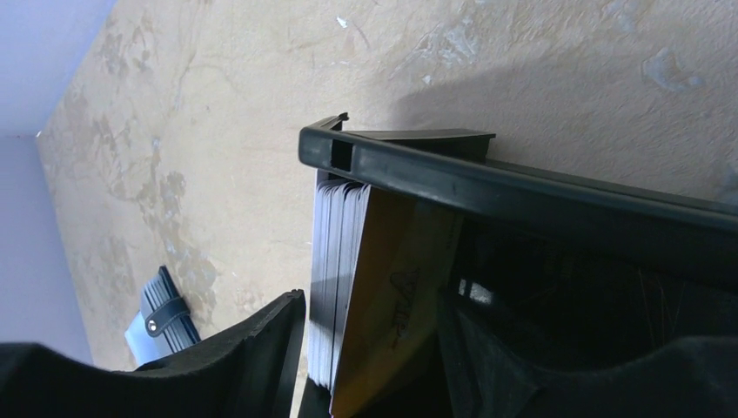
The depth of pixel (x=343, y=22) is 18.4 cm.
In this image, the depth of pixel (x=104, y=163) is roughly 46.5 cm.
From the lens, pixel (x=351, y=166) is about 9.7 cm away.
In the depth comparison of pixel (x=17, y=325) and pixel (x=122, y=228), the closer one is pixel (x=122, y=228).
